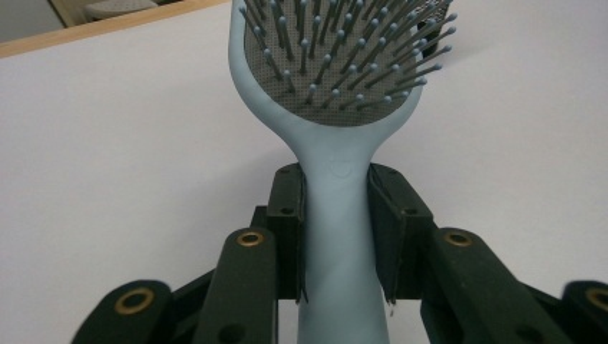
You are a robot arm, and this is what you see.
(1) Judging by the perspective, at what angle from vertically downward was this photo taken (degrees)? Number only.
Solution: 40
